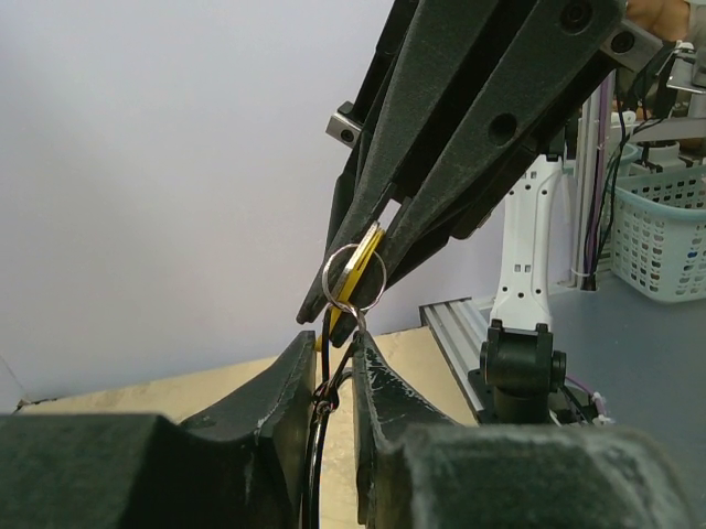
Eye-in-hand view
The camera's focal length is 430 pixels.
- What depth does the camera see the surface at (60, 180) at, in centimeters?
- 63 cm
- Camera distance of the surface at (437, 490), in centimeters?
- 3 cm
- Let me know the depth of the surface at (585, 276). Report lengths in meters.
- 0.76 m
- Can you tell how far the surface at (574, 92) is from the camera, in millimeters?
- 145 mm
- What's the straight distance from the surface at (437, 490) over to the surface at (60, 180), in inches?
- 30 in
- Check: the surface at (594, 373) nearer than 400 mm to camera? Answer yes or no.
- no
